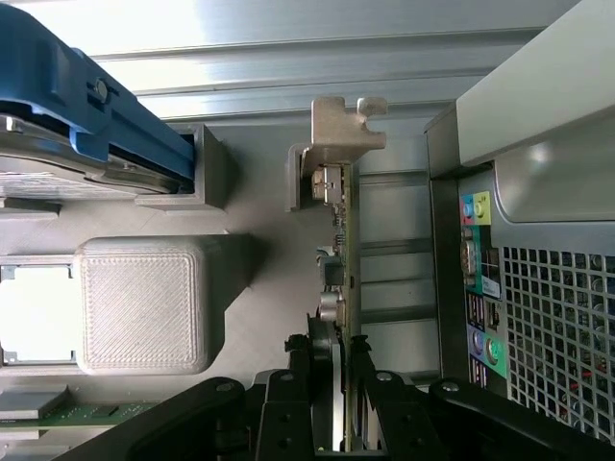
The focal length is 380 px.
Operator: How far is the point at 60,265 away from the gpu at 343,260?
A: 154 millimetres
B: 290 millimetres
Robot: A
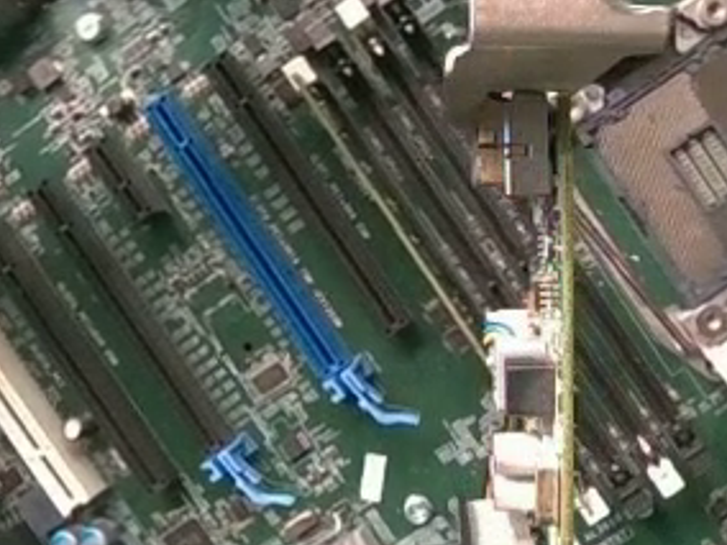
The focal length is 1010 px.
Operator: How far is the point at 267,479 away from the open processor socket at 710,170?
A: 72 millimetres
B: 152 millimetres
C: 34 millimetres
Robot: B
